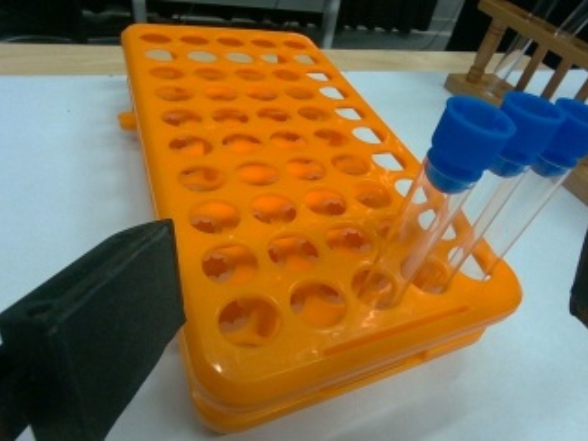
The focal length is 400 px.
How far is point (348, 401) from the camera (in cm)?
15.8
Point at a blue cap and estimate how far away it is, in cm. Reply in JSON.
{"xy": [474, 129], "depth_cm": 8.5}
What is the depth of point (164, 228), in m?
0.08
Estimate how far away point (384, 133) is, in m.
0.22
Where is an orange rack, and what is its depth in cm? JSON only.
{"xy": [282, 169], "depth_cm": 17.4}
